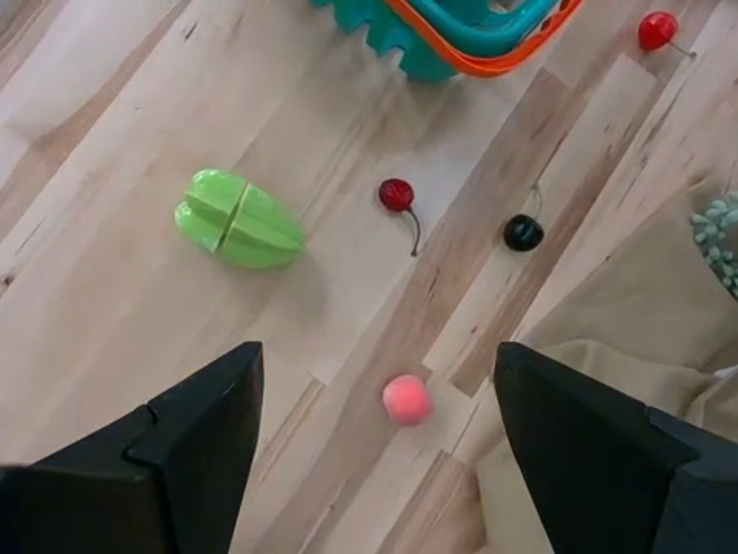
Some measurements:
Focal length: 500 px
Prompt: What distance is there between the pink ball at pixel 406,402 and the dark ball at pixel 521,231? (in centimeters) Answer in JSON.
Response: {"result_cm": 14.0}

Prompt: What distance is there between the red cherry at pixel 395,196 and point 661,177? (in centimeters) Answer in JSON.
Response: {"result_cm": 21.0}

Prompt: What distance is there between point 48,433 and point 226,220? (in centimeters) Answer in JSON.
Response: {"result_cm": 17.5}

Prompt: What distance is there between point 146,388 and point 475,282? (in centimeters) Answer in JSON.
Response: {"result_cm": 23.1}

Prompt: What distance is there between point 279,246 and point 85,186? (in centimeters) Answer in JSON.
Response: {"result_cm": 13.3}

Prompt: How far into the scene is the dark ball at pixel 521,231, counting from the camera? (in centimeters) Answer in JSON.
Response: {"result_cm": 34.7}

